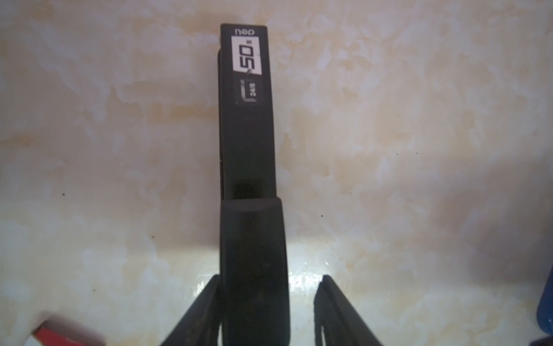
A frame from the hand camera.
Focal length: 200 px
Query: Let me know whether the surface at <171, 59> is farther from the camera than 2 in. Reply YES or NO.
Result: YES
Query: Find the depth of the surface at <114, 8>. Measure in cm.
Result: 11.7 cm
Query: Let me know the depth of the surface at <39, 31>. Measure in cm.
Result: 11.3 cm
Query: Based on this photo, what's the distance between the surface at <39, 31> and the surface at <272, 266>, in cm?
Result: 18.0 cm
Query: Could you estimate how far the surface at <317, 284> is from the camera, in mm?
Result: 146 mm
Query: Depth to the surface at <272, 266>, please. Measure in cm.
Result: 7.8 cm
